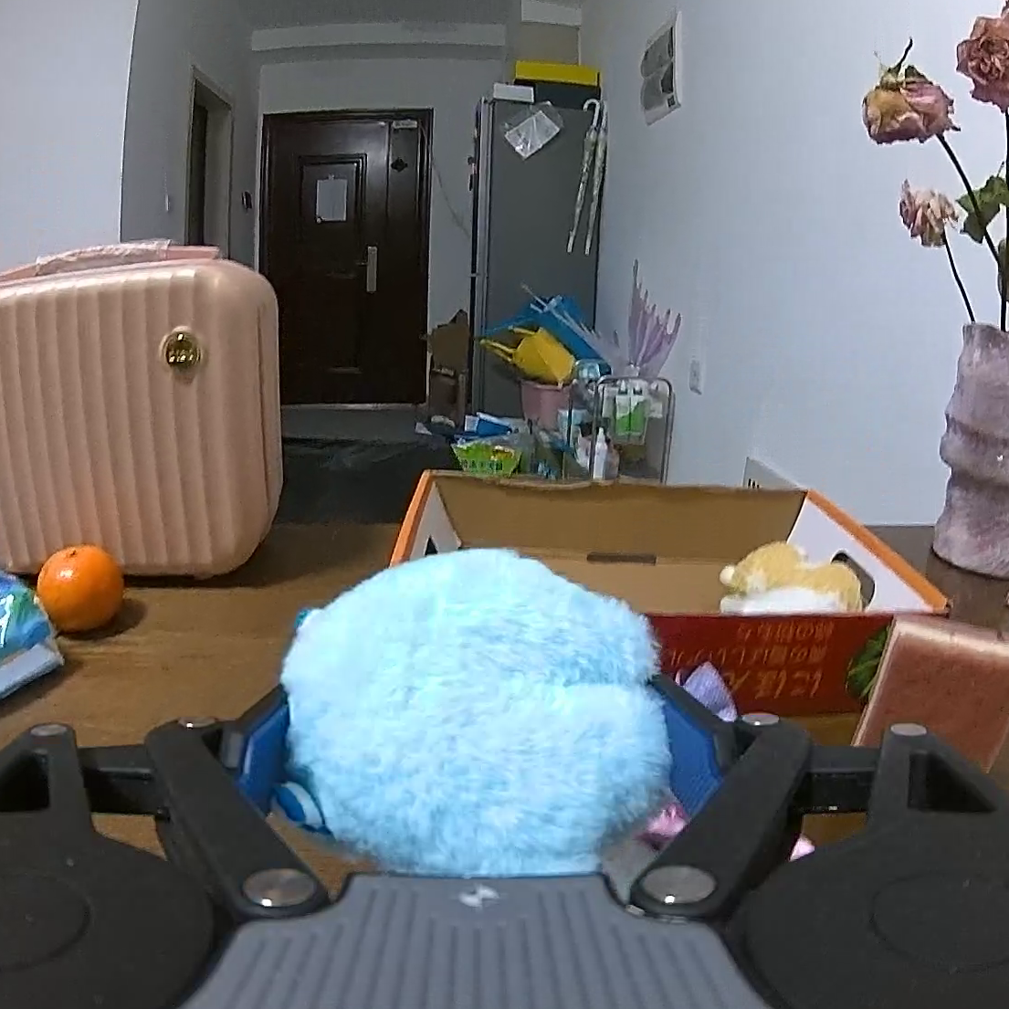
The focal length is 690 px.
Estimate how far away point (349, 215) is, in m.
4.315
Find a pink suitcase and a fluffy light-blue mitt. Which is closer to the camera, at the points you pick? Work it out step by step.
Pink suitcase: pixel (98, 395), depth ≈ 42.2 cm
Fluffy light-blue mitt: pixel (478, 717), depth ≈ 11.7 cm
Comparison: 11.7 < 42.2
Closer to the camera: fluffy light-blue mitt
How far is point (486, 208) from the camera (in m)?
2.770
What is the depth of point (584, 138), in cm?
268.6
